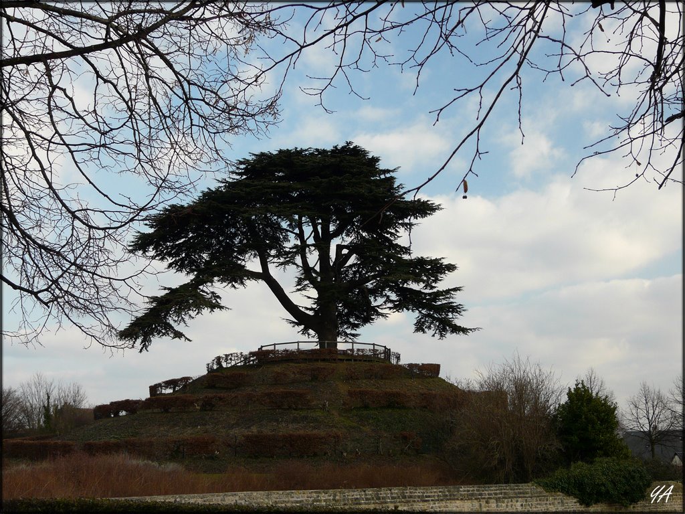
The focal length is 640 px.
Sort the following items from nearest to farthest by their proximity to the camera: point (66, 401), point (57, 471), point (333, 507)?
point (333, 507) < point (57, 471) < point (66, 401)

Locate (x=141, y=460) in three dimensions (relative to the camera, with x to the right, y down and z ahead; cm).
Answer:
(-568, 576, 1812)

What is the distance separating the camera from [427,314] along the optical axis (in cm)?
2722

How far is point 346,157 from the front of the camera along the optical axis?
28.2 metres

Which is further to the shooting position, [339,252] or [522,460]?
[339,252]

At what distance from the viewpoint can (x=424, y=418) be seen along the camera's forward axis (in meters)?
22.9

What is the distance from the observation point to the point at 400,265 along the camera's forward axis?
26250 mm

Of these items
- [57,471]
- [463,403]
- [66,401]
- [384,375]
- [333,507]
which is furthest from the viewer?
[66,401]

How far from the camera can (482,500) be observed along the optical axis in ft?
50.2

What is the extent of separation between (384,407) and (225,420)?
5.83 m

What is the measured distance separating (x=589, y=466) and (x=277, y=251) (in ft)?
50.3

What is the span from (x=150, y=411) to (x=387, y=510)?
16066mm

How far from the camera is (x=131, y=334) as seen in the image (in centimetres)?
1903

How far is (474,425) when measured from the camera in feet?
61.8

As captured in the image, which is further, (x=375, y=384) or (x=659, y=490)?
(x=375, y=384)

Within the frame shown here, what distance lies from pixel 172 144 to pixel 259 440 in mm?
14661

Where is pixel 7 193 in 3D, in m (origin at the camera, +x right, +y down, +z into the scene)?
(-3.83, -0.73, 7.33)

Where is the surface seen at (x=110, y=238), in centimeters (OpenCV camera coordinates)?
(-273, -22, 752)

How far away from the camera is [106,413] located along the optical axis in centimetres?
2614

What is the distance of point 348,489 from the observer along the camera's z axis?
14844 millimetres

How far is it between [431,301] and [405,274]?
90.9 inches

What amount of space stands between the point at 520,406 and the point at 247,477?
8.18 m

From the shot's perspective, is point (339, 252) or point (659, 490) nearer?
point (659, 490)
